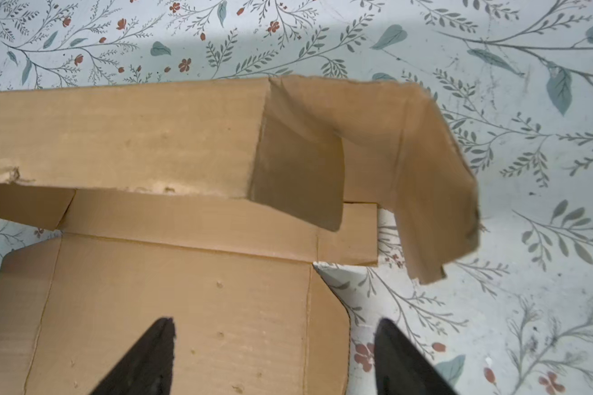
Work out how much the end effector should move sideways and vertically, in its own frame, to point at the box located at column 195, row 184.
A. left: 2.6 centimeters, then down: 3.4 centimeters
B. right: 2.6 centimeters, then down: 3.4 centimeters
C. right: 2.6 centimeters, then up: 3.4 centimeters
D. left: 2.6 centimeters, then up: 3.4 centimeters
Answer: D.
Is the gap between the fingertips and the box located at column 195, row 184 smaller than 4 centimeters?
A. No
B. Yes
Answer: A.
